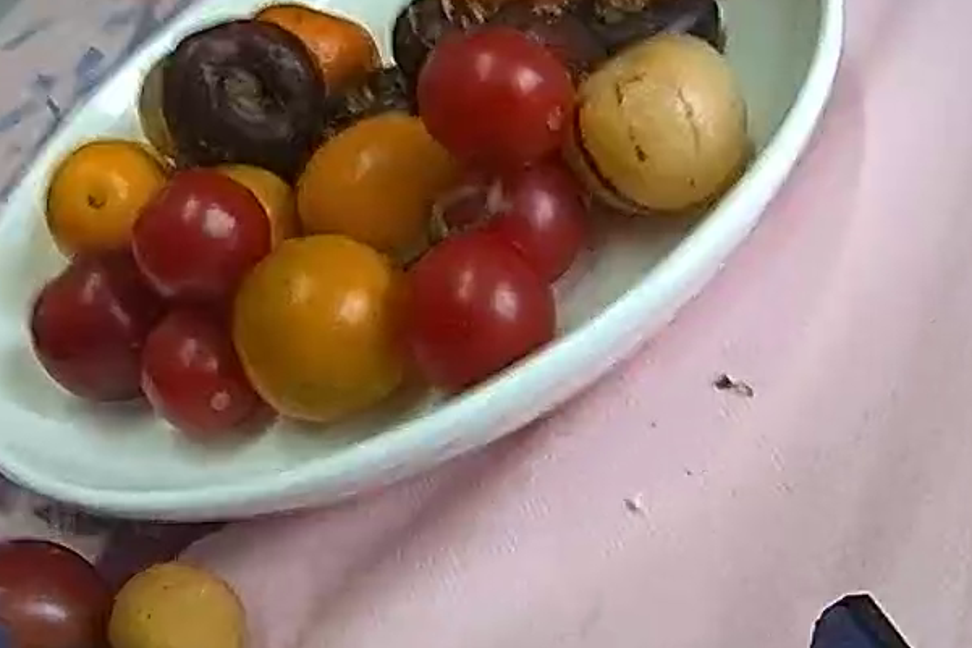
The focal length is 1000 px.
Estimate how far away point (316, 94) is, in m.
0.25
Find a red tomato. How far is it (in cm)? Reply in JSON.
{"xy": [494, 92], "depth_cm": 18.4}
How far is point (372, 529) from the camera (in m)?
0.20
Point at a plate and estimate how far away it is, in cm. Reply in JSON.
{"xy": [99, 458], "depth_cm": 22.9}
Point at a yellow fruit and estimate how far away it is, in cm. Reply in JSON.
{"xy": [180, 626], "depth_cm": 17.5}
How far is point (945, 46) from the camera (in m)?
0.22
